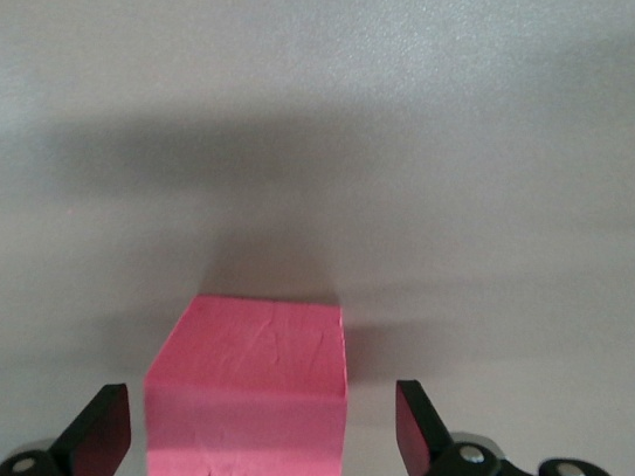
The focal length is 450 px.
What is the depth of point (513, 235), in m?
0.17
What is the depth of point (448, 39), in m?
0.15
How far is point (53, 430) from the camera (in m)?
0.21
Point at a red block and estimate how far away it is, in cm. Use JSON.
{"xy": [247, 378], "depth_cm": 13.7}
